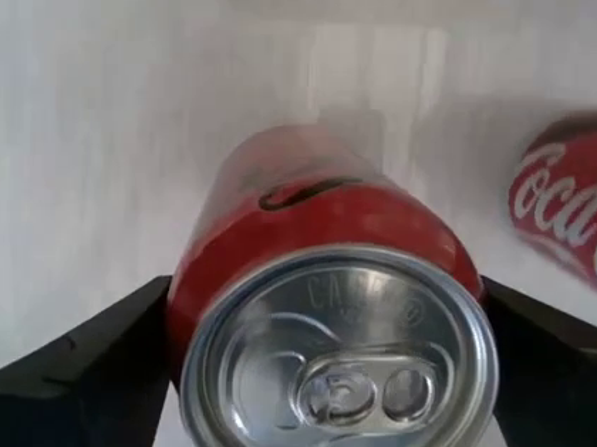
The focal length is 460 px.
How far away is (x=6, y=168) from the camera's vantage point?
0.18m

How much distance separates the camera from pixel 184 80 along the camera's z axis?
0.577 feet

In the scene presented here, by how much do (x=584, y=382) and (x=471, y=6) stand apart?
0.493 ft

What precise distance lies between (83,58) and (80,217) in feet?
0.20

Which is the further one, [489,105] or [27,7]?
[489,105]

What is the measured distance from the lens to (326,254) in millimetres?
74

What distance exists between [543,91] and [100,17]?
0.17 meters

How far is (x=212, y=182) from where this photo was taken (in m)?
0.19

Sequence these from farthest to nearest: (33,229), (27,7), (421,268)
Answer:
(33,229), (27,7), (421,268)

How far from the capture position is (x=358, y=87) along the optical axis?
18.2 cm

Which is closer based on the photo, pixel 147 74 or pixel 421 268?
pixel 421 268

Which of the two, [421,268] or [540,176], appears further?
[540,176]

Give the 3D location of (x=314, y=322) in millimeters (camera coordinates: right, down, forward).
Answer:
(3, 17, 78)

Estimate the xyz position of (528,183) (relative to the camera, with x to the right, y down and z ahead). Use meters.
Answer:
(0.088, -0.015, 0.181)

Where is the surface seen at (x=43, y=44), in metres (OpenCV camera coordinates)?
(-0.095, -0.067, 0.168)

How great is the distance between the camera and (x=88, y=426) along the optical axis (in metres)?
0.07

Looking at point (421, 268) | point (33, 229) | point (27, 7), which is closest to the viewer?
point (421, 268)

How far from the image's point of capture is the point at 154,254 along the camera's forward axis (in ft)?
0.64

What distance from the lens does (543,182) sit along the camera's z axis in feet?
0.56

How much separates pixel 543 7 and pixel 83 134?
18.5 centimetres

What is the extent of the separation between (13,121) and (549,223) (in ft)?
0.67

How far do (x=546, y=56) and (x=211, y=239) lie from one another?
168 millimetres

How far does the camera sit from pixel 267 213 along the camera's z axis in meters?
0.08
